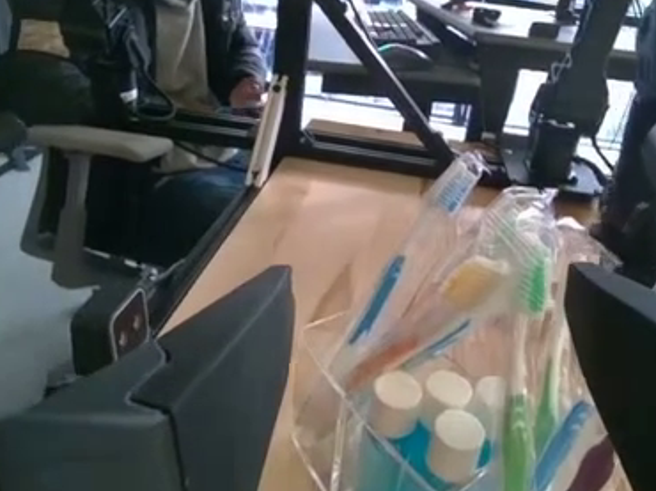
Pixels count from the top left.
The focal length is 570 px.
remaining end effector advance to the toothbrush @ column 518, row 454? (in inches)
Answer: 3.2 in
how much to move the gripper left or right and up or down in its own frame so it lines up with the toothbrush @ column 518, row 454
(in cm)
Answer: 4.3 cm to the right / 12.7 cm down
